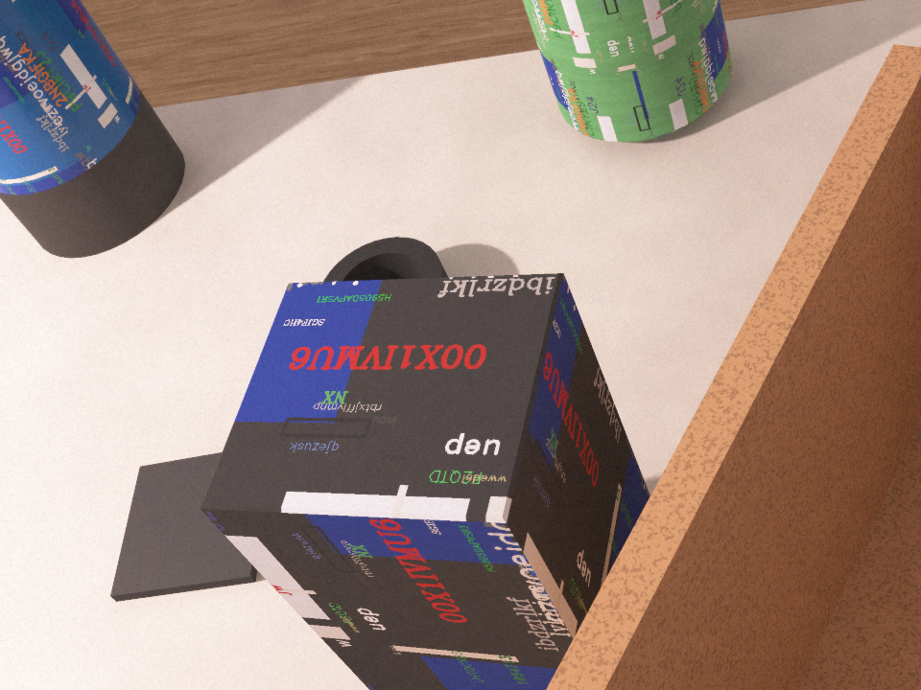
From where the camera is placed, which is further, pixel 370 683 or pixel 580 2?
pixel 580 2

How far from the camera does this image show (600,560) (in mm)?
291

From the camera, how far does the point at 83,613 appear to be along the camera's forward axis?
0.41m

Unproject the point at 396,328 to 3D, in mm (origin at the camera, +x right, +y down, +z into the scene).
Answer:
(-14, -4, 272)

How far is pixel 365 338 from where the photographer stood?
0.897ft

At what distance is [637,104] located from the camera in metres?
0.44

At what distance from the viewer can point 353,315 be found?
0.28m

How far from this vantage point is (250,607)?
387 mm

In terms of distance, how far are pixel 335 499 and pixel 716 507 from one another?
7.6 centimetres

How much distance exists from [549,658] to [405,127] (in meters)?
0.28

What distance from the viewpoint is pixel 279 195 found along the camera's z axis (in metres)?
0.51

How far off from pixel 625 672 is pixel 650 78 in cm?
27.0

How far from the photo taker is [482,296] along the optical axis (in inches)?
10.63

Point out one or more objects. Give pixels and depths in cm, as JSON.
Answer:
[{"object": "box", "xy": [432, 475], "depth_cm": 24.4}]

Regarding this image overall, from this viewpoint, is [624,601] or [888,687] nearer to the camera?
[624,601]

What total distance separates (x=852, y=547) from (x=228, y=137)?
1.120 feet

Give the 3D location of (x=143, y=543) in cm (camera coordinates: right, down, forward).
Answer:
(-10.7, 6.7, 41.2)

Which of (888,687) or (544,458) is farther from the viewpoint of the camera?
(888,687)
